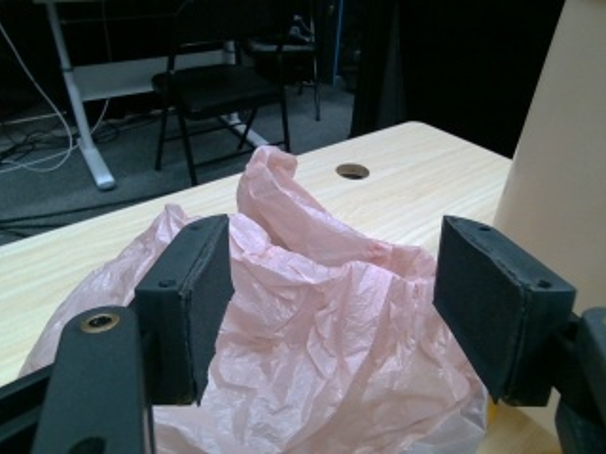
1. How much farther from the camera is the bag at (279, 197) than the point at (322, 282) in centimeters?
6.3
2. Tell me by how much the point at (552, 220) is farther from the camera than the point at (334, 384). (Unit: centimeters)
3.7
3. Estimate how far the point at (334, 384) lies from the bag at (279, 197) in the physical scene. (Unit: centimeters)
9.9
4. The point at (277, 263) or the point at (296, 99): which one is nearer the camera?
point at (277, 263)
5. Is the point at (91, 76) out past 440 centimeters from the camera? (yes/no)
no
